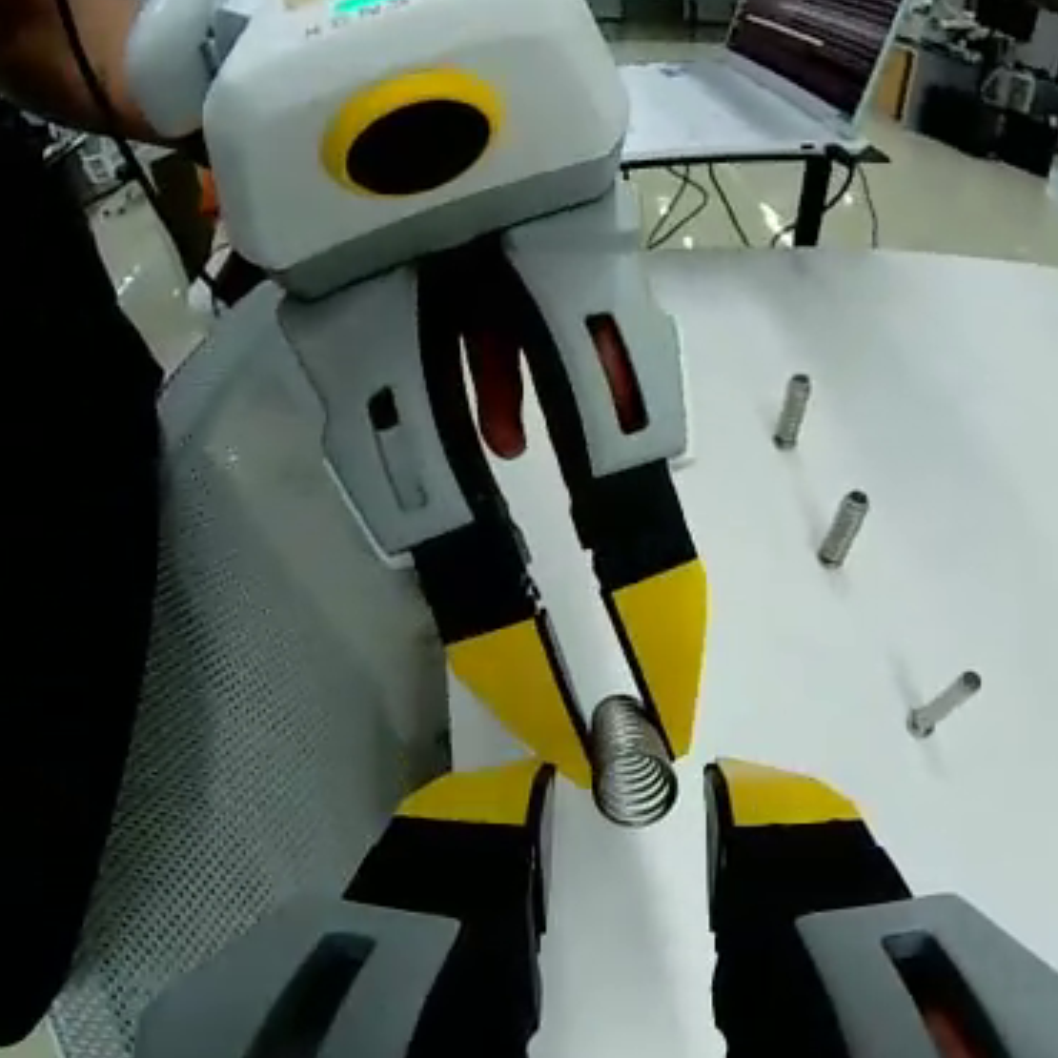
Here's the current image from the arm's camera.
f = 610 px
1. Does a 0.04 meters opening suffice to grasp the small spring seen at column 633, row 770 across its width?
yes
2. So how far away from us is the bare metal pin seen at column 930, row 713 in this picture? Reply in plain English.
0.263 meters, roughly.
3. How far into the scene is the small spring seen at column 633, row 770, counting from the camera? Reply in plain English.
Around 0.120 meters.
